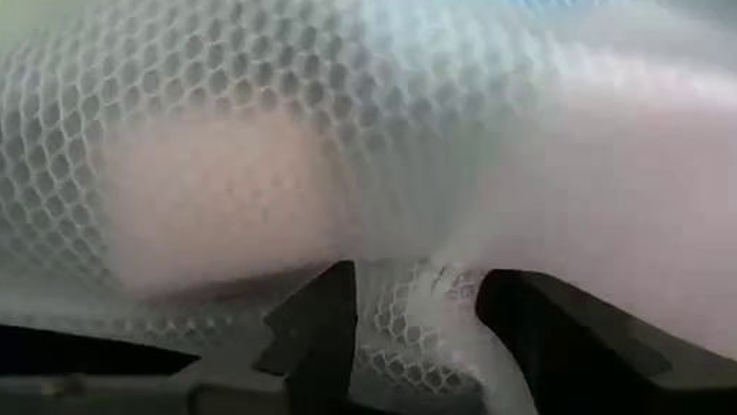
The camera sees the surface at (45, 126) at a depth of 94 millimetres.
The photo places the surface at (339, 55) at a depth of 90 millimetres.
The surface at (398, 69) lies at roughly 92 millimetres from the camera.
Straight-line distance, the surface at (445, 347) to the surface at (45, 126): 94 millimetres.
